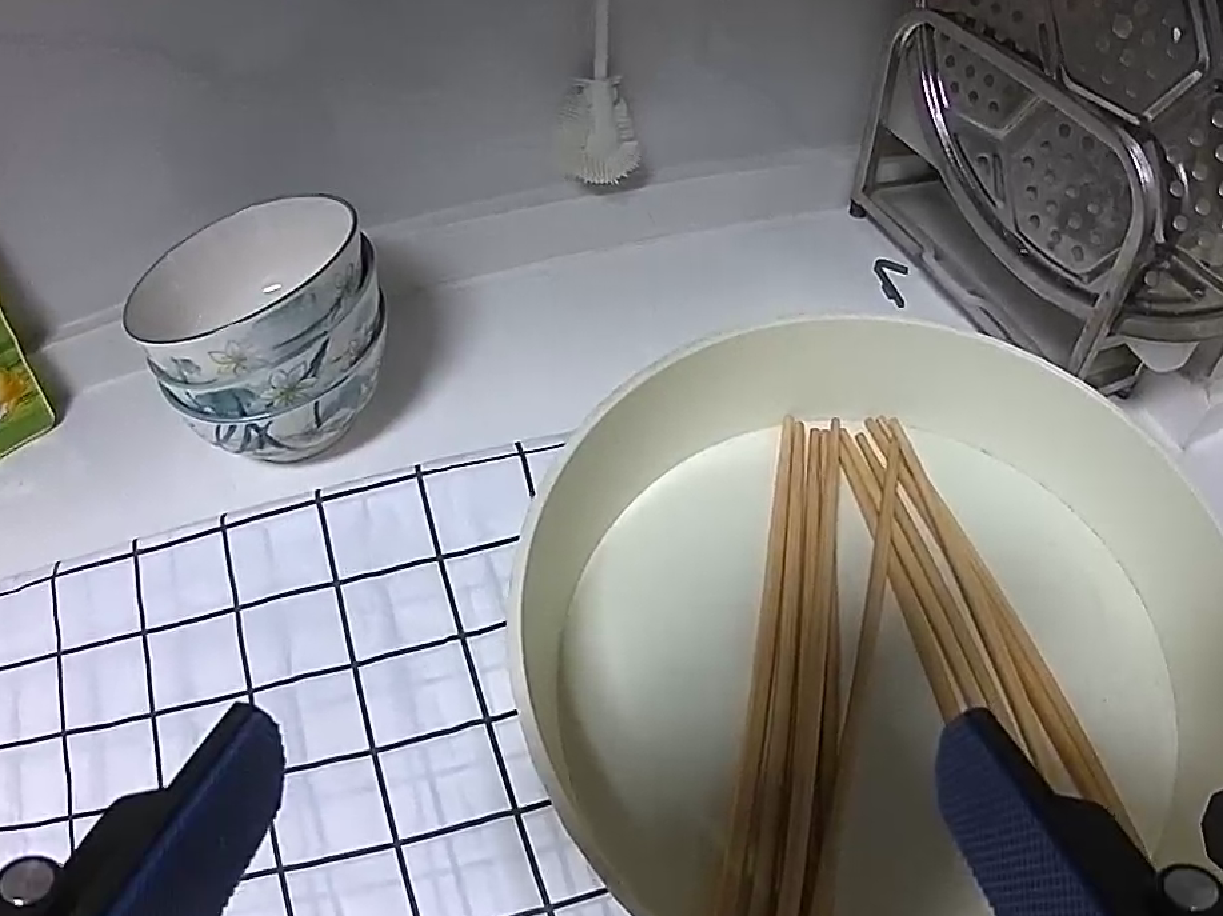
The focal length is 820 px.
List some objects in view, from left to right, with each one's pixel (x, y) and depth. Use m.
1. patterned ceramic bowl: [232, 302], 0.370 m
2. patterned ceramic bowl: [304, 430], 0.346 m
3. patterned ceramic bowl: [312, 368], 0.324 m
4. metal rack: [912, 180], 0.521 m
5. wooden chopstick: [1080, 762], 0.264 m

